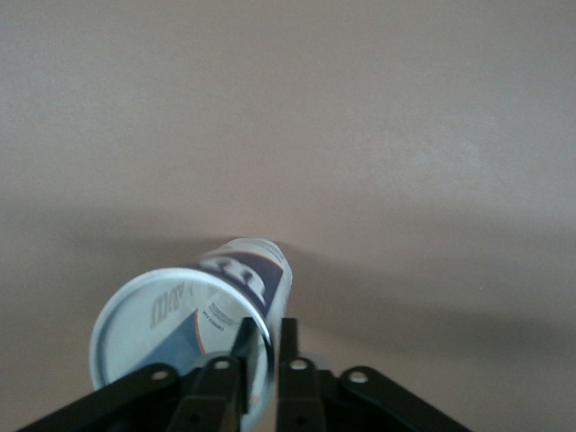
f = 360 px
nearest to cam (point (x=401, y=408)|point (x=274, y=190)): point (x=401, y=408)
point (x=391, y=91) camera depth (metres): 0.34
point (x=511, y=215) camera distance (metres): 0.35
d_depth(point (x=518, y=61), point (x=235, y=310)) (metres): 0.12
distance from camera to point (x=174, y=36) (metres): 0.33
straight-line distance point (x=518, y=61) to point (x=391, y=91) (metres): 0.13
